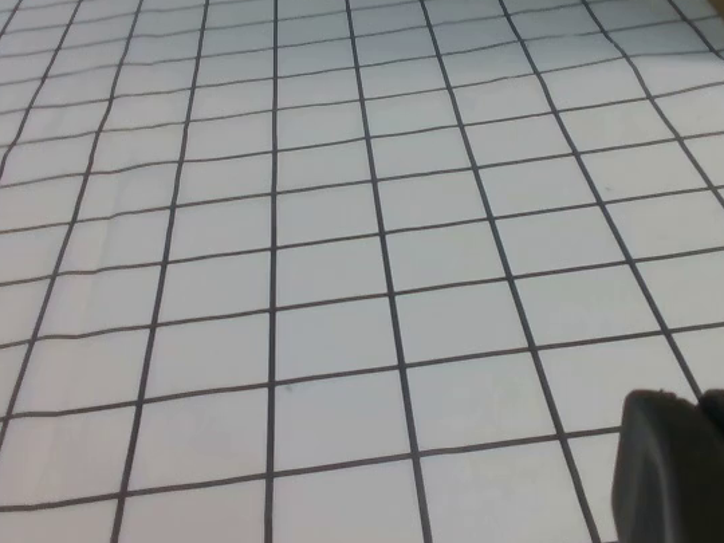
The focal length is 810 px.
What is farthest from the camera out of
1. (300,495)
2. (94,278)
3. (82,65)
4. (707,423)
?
(82,65)

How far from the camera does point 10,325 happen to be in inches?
11.39

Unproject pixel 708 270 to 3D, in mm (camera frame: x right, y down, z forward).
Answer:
(118, 0, 277)

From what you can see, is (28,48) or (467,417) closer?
(467,417)

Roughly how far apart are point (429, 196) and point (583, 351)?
98mm

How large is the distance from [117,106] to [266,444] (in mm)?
229

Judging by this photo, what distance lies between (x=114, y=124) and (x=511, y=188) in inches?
7.60

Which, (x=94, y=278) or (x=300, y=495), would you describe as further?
(x=94, y=278)

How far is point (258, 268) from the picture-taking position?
0.983 ft

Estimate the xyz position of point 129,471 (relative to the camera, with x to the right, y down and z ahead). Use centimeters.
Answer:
(-6.7, 5.8, 23.6)

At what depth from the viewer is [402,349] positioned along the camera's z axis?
0.26m

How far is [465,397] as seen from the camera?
0.24m

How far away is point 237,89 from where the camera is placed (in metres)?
0.41

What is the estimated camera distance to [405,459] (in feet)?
0.76

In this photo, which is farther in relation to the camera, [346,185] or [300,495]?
[346,185]

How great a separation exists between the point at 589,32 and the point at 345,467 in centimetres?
28.2

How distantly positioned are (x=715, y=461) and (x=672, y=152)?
263 millimetres

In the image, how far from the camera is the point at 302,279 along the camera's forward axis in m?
0.29

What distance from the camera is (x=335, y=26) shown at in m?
0.45

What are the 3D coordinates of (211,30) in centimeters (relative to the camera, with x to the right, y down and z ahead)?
(-8.5, -13.6, 46.1)

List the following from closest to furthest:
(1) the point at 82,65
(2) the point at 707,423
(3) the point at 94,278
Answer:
(2) the point at 707,423, (3) the point at 94,278, (1) the point at 82,65

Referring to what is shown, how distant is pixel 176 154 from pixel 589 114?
0.18 m

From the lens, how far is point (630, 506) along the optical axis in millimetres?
109
